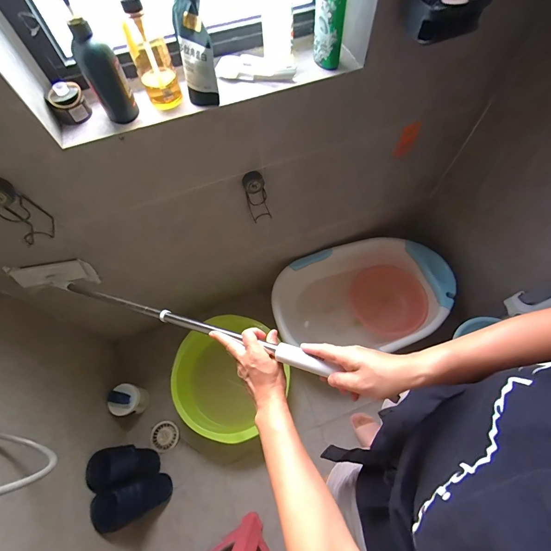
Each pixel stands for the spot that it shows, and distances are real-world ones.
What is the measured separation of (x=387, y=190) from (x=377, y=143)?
0.781 ft

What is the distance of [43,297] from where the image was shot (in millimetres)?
1031

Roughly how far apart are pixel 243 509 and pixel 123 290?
91.5 centimetres

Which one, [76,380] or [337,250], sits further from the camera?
[337,250]

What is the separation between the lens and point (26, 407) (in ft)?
2.66

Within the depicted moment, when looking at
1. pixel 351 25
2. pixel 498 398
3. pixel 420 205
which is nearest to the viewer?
pixel 498 398

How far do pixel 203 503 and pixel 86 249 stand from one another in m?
0.99

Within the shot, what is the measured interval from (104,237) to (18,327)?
1.248ft

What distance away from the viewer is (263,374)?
0.45 m

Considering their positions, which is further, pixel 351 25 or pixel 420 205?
pixel 420 205

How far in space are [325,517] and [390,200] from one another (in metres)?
1.16

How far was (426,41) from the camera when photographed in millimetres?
595

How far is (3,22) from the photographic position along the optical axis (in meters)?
0.50

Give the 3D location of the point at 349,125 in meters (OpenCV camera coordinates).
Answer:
(0.225, -0.458, 0.907)

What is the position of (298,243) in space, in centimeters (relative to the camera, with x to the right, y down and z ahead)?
(9.8, -13.4, 125.3)

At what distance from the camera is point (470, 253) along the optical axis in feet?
3.91

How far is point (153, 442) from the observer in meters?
1.19

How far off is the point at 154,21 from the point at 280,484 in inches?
49.87

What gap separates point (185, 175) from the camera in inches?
31.06

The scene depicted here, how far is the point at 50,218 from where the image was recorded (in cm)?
69.6

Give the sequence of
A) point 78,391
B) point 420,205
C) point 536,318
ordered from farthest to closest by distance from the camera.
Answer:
point 420,205, point 78,391, point 536,318

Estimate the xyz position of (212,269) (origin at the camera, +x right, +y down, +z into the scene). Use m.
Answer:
(-0.257, -0.025, 1.208)

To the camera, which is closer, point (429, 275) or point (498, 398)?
point (498, 398)
